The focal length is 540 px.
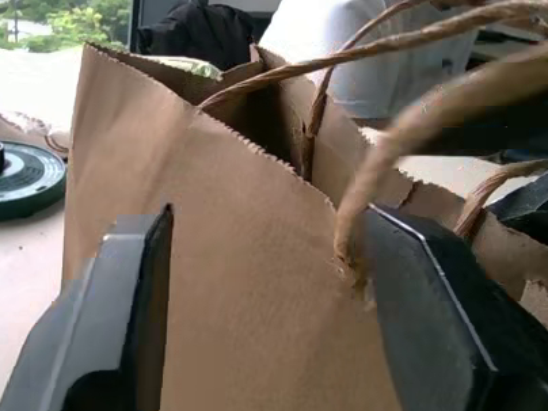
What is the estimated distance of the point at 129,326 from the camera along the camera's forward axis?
6.3 cm

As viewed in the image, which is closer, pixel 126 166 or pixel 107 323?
pixel 107 323

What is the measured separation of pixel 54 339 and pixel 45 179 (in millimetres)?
343

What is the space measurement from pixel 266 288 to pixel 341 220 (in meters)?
0.024

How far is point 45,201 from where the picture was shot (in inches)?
14.32

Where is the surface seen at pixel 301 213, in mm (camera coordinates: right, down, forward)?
(6, 2, 122)

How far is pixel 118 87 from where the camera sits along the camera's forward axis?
0.184 metres

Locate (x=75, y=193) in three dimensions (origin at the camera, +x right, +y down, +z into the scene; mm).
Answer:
(-85, -5, 222)

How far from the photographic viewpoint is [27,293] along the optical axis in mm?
283

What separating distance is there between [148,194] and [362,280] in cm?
8.1

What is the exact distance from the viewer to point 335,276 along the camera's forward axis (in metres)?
0.116

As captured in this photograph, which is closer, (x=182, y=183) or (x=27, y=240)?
(x=182, y=183)

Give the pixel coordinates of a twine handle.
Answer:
(388, 159)

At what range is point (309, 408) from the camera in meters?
0.117

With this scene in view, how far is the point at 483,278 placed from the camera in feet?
0.247

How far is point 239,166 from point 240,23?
34.73 inches

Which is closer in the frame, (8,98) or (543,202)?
(543,202)

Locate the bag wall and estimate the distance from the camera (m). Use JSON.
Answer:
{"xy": [239, 315], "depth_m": 0.129}

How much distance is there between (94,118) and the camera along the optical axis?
19.7 centimetres
